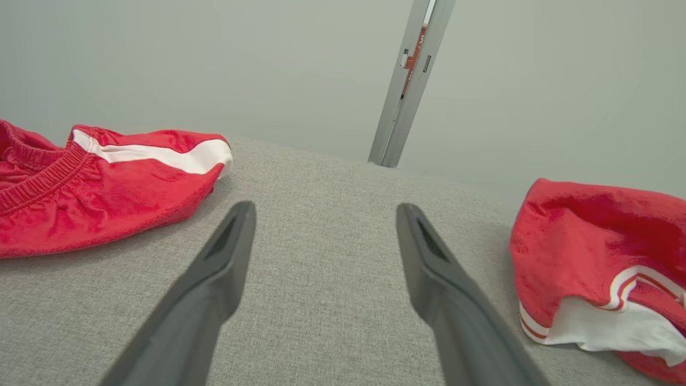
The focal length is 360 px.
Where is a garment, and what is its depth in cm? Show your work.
Location: (638, 281)
Edges: (637, 369), (660, 194)
Span in pixels = √((660 - 637)² + (369 - 194)²) = 177 px
Physical span ≈ 13.6 cm
Distance from the camera = focal length · physical span / span in pixels = 360 · 13.6 / 177 = 27.7 cm
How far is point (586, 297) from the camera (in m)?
0.24
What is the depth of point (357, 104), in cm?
77.9
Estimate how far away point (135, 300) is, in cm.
22.9
